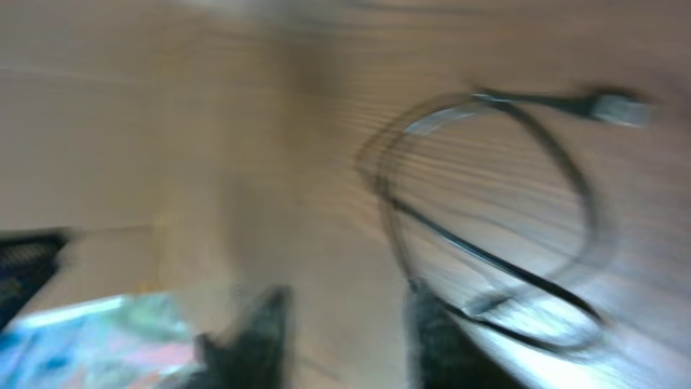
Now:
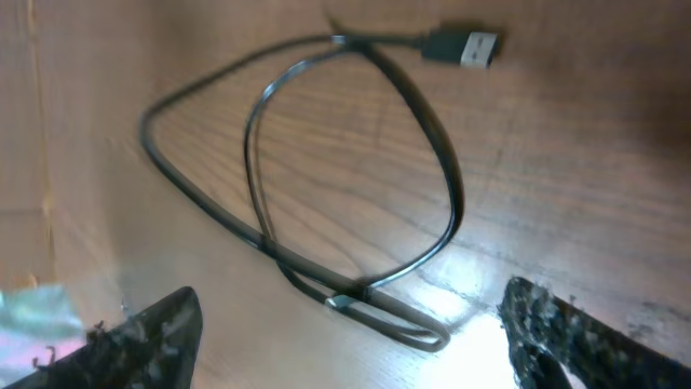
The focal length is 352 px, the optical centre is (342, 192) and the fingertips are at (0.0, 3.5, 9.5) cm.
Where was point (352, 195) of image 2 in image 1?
[482, 220]
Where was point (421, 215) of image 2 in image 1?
[551, 238]
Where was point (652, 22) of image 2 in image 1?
out of view
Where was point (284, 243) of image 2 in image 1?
[414, 260]
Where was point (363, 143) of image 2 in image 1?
[498, 180]
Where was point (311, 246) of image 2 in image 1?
[442, 263]
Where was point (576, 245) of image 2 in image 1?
out of view
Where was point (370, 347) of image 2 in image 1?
[502, 353]
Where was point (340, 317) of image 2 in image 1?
[469, 325]
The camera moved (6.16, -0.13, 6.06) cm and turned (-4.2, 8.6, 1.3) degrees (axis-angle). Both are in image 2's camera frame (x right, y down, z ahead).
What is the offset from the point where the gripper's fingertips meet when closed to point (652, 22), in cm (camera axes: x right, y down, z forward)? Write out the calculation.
In image 1: out of view, so can't triangulate
Depth by eye ≈ 11.9 cm
Right of the camera = (x - centre x) * depth / focal length = (652 - 342) * 11.9 / 352 = 10.5 cm
Down from the camera = (y - centre y) * depth / focal length = (22 - 192) * 11.9 / 352 = -5.7 cm
From the fingertips = (right, down, depth) - fingertips = (10.5, -5.7, 11.9) - (0.0, 3.5, 9.5) = (10.5, -9.2, 2.4) cm
Would the fingertips close on that exact spot? no
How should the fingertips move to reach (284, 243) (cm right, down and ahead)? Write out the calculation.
In image 1: (414, 260)
Lens distortion: small
Corrected for the turn = (414, 260) rotated by (4.2, -8.6, -1.3) degrees = (361, 231)
Shift in x = 361 - 284 = 77 px
Pixels from centre = 361 - 342 = 19 px
Depth = (focal length * move right - pixels from centre * move ahead) / shift = (352 * 6.16 - 19 * 6.06) / 77 = (2168.32 - 115.14) / 77 = 2053.18 / 77 = 26.7 cm
Right of the camera = (x - centre x) * depth / focal length = (284 - 342) * 26.7 / 352 = -4.4 cm
Down from the camera = (y - centre y) * depth / focal length = (243 - 192) * 26.7 / 352 = 3.9 cm
From the fingertips = (right, down, depth) - fingertips = (-4.4, 3.9, 26.7) - (0.0, 3.5, 9.5) = (-4.4, 0.4, 17.2) cm
Would the fingertips close on that exact spot? no
